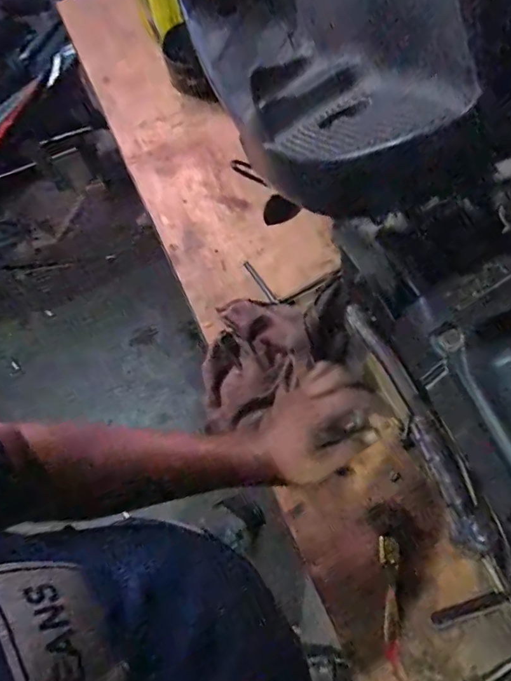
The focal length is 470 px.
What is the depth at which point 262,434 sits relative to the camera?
17.16 inches

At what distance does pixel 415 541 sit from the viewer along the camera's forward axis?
539 millimetres

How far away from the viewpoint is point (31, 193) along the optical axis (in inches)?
63.04

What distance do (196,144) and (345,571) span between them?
0.77 metres

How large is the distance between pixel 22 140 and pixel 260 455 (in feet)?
4.54

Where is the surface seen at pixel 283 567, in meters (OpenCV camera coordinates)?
(0.035, 0.274, 0.559)

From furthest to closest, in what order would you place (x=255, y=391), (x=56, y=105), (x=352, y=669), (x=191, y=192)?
(x=56, y=105), (x=191, y=192), (x=255, y=391), (x=352, y=669)

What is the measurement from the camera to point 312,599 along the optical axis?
53.4 cm

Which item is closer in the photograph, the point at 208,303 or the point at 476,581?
the point at 476,581

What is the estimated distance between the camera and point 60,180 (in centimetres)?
169.0

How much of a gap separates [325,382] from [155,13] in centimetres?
90.3

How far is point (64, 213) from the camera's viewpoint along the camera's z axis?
160.2cm

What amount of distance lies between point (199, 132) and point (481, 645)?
0.91 meters

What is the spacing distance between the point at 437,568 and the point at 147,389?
461 millimetres

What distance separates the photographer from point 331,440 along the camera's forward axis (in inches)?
16.37

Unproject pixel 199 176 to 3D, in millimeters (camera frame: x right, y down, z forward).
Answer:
(-97, -285, 839)

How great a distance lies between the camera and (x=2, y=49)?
118.1 cm

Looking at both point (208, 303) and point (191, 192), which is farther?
point (191, 192)

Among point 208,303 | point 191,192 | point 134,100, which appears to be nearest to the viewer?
point 208,303

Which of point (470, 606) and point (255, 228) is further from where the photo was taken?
point (255, 228)

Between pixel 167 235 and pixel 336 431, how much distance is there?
0.50m

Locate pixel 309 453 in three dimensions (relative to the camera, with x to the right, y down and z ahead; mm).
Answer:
(48, 101, 416)

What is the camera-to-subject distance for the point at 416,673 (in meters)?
0.48
